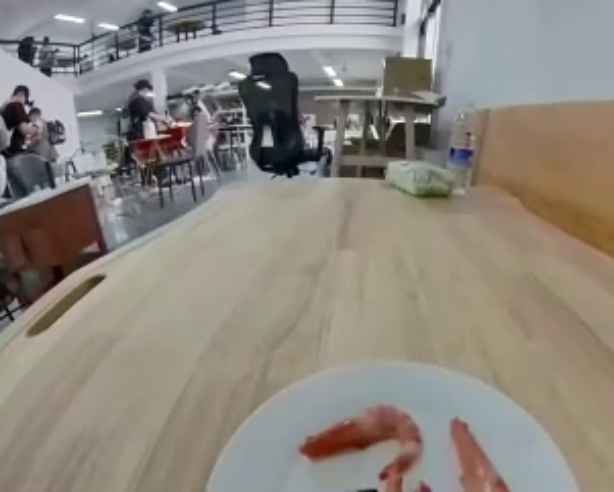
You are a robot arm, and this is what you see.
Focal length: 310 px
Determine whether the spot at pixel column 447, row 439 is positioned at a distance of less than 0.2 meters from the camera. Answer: Yes.
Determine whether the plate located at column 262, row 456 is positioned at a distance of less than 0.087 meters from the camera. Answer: No.
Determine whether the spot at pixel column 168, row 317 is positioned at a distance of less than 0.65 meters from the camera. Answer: Yes.
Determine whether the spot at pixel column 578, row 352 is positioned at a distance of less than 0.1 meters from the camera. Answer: No.
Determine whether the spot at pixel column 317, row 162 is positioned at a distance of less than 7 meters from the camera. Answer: Yes.
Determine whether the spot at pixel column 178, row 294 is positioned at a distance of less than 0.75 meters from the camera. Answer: Yes.
